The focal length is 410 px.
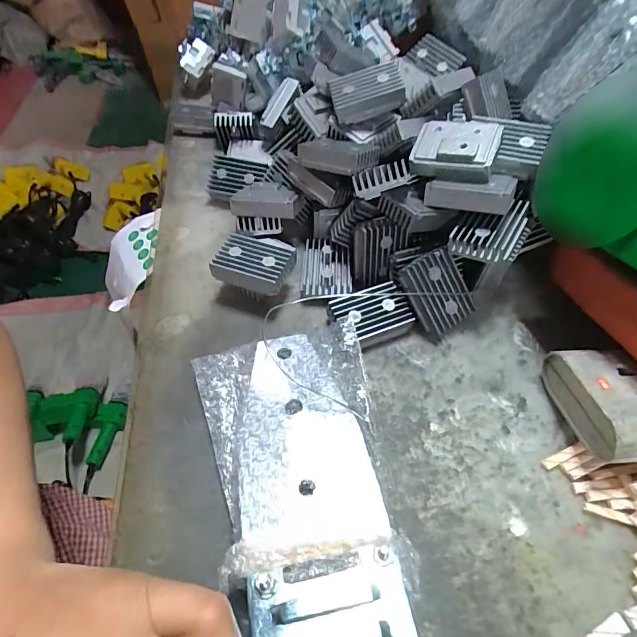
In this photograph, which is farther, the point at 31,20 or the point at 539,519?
the point at 31,20

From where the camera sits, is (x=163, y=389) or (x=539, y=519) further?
(x=163, y=389)

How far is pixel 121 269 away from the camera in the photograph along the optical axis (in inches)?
12.44

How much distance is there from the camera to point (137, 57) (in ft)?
6.501

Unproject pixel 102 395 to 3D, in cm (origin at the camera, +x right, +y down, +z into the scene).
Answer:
(-55.6, 19.9, 106.2)

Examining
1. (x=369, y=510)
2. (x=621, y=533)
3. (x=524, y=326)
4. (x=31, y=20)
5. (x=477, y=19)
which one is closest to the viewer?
(x=369, y=510)

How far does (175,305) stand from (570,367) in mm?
233

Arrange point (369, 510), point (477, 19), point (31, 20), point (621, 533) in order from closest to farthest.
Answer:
point (369, 510)
point (621, 533)
point (477, 19)
point (31, 20)

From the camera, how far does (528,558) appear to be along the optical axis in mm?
185

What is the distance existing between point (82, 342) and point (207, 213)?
1.098 meters

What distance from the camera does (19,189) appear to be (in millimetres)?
1414

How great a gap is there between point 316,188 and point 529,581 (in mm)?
240

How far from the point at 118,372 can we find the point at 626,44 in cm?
128.5

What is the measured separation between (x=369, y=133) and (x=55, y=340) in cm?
124.8

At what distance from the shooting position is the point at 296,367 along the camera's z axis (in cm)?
22.3

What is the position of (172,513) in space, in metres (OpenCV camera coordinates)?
(-0.069, 0.092, 0.195)

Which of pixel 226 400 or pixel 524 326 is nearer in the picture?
pixel 226 400

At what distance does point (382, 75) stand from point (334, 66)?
0.115ft

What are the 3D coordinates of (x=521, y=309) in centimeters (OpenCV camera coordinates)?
(13.2, -0.6, 26.9)

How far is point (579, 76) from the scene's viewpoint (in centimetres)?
23.1

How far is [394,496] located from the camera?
0.200 m

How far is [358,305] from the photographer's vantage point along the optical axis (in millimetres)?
249

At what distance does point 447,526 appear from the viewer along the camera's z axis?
19.2 cm
